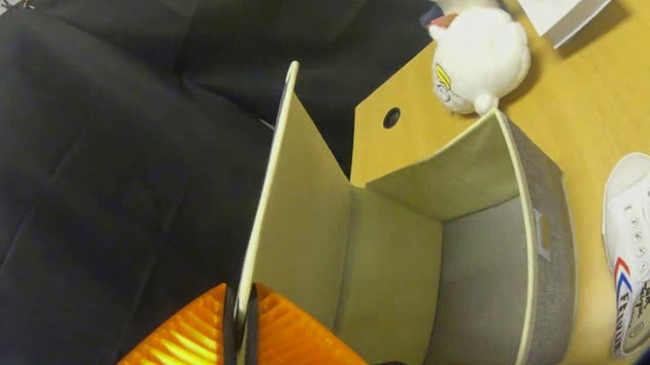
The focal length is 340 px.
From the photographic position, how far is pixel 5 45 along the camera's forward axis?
618 mm

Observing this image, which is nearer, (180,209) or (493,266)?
(493,266)

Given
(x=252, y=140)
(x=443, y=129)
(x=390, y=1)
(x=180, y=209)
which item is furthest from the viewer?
(x=252, y=140)

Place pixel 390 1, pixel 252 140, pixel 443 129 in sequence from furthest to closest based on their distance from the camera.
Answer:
pixel 252 140
pixel 390 1
pixel 443 129

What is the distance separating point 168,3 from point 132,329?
99.6cm

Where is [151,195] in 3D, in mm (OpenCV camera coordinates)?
(-433, 46, 776)

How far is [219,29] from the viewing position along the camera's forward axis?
0.808 meters

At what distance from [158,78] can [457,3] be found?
0.859 m

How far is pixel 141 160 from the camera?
0.788m

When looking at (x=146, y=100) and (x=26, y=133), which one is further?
(x=146, y=100)

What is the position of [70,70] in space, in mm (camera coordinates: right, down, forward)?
(-732, -378, 734)

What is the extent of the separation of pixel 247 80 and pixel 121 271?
72.2 centimetres

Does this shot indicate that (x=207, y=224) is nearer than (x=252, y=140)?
Yes

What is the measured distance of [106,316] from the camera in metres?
0.613

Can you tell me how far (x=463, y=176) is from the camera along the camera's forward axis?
0.353m

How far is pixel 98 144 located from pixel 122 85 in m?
0.232

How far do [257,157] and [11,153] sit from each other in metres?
0.706

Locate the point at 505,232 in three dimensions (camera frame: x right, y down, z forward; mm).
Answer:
(229, 74, 376)

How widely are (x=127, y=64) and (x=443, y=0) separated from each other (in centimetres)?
90.2

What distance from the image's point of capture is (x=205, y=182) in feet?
2.860

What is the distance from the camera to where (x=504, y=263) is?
0.358m

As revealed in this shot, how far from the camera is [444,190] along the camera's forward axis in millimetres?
382

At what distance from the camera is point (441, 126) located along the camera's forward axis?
0.592m
